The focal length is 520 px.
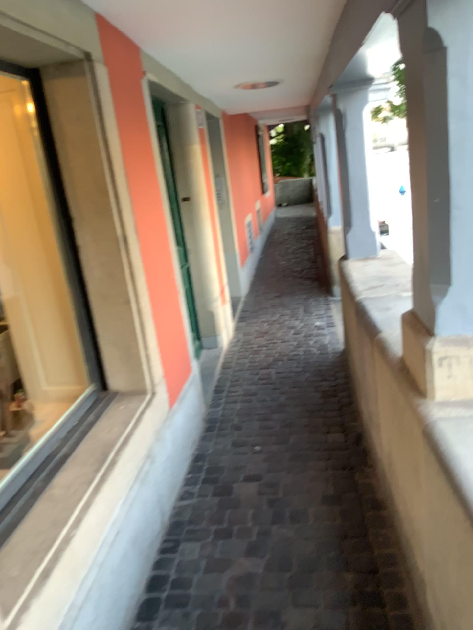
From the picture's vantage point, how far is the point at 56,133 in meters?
2.03

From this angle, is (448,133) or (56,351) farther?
(56,351)

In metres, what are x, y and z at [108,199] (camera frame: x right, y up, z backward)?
(-0.52, 0.46, -2.10)

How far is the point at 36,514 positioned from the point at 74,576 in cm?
21

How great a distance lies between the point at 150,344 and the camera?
2320mm

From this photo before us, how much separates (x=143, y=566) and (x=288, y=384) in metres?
1.79

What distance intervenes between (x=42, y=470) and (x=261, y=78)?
10.4 feet

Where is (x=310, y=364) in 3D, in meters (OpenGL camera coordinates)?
(0.54, -0.38, -3.85)

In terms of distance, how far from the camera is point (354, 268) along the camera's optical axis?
330 centimetres

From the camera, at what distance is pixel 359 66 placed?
8.76 feet

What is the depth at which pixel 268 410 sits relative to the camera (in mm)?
3180

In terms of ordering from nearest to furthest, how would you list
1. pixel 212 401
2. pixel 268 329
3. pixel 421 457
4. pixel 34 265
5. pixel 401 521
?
1. pixel 421 457
2. pixel 401 521
3. pixel 34 265
4. pixel 212 401
5. pixel 268 329

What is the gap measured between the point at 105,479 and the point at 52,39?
1.47m

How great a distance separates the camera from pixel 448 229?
140 cm

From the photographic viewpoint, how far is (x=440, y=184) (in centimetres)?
138

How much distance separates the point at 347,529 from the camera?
208cm

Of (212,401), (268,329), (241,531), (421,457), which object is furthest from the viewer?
(268,329)

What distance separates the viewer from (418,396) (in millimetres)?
1528

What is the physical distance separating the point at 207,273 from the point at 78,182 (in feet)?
7.23

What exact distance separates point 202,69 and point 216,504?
259cm

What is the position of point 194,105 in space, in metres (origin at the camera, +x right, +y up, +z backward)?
(-0.35, 1.70, -4.26)

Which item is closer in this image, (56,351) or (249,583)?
(249,583)

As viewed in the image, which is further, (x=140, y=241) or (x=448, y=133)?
(x=140, y=241)
